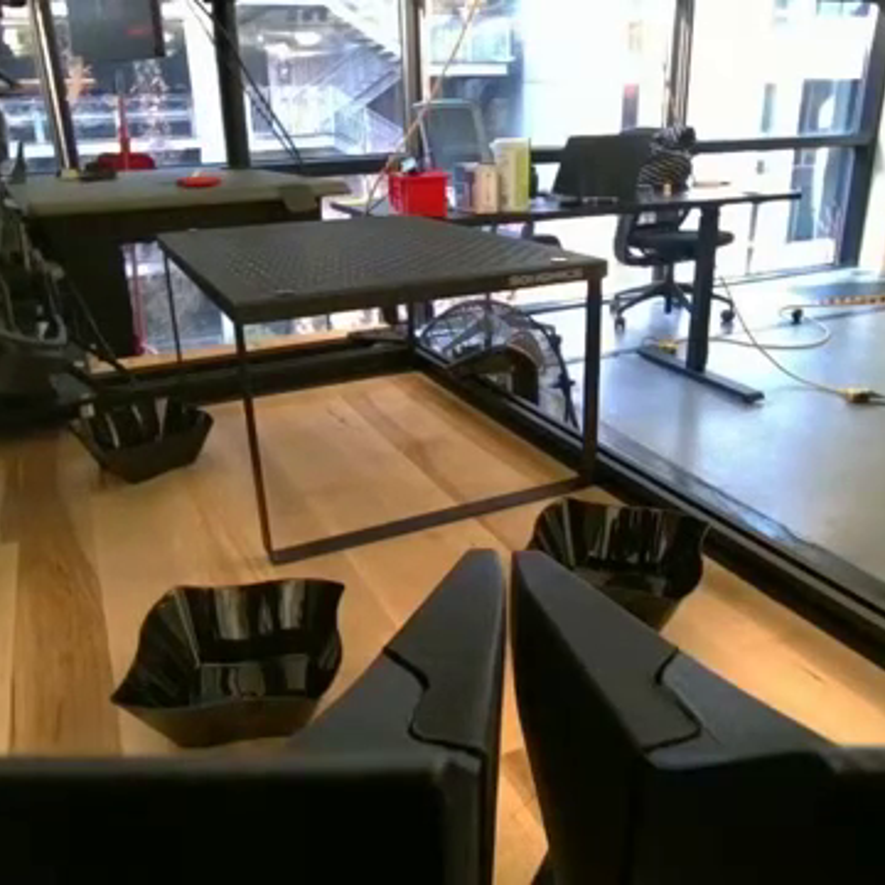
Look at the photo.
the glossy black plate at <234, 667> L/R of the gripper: Left.
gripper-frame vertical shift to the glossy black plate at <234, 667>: Down by 0.163 metres.
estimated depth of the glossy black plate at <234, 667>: 0.357 metres.
